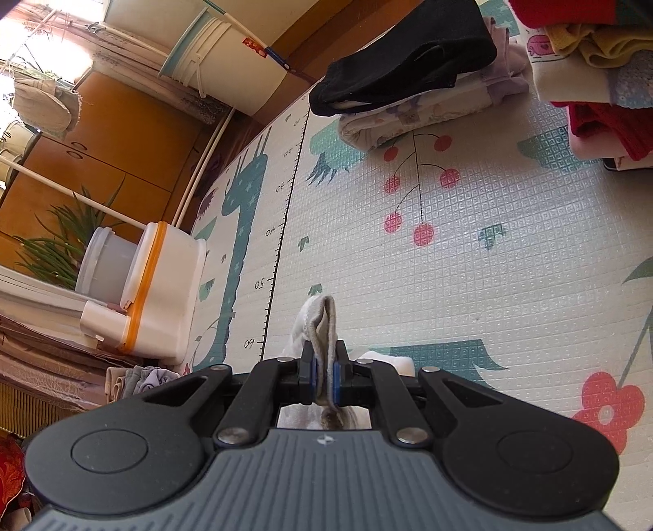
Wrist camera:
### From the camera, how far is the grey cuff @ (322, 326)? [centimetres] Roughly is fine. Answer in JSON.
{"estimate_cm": 13}

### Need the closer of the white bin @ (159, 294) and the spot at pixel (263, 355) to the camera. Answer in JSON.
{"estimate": "spot at pixel (263, 355)"}

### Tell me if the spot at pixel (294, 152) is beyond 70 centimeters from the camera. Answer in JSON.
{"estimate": false}

